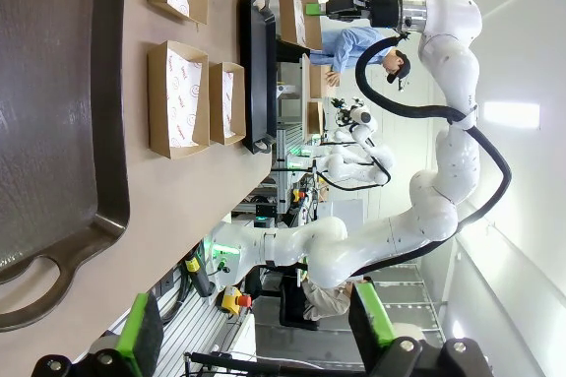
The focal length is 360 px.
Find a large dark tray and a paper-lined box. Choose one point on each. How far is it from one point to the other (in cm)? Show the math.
Large dark tray: at (262, 29), depth ~ 88.5 cm
Paper-lined box: at (178, 87), depth ~ 49.2 cm
Difference in the image plane ~ 28.7 cm
Depth difference = 88.5 - 49.2 = 39.3 cm
Distance = sqrt(difference in the image plane**2 + depth difference**2) = sqrt(28.7**2 + 39.3**2) = 48.7 cm
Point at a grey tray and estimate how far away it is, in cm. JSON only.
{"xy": [42, 175], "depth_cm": 25.1}
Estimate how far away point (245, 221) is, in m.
2.49
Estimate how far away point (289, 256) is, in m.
1.02
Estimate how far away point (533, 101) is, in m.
2.34
